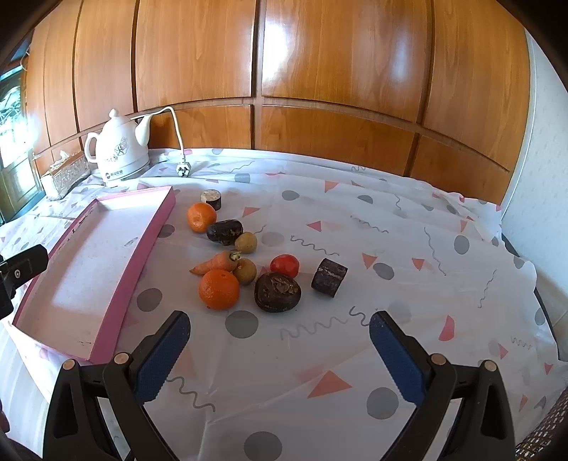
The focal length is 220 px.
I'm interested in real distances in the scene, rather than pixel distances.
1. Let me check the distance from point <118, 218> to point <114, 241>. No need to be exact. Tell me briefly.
7 centimeters or so.
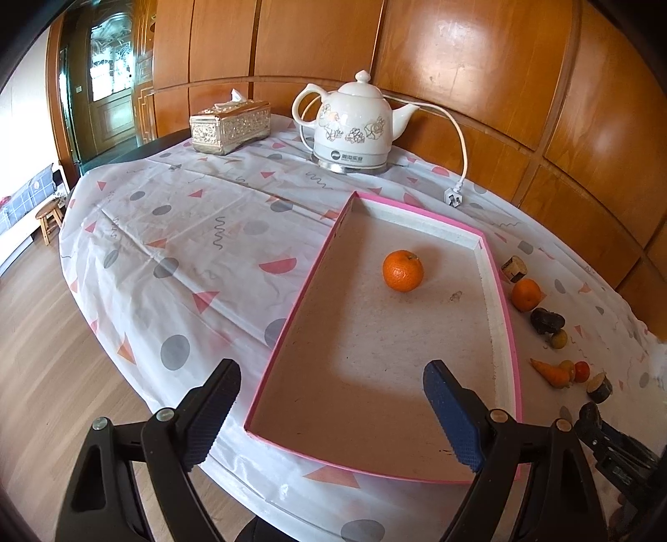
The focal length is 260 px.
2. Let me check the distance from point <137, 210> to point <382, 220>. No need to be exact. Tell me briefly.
37 centimeters or so.
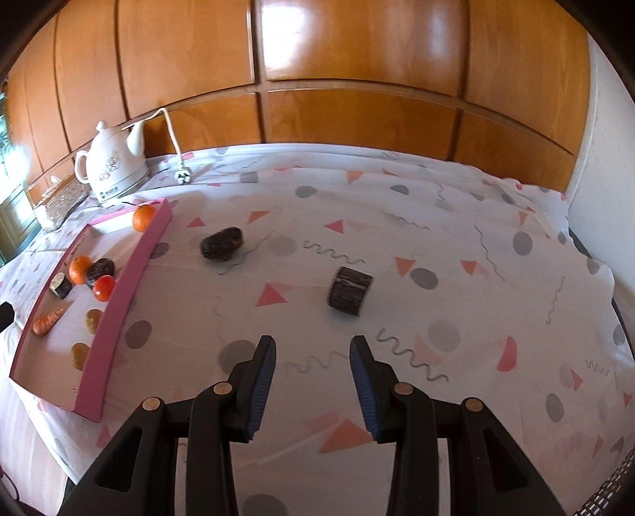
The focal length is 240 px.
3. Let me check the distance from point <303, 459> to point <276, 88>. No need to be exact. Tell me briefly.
54 centimeters or so.
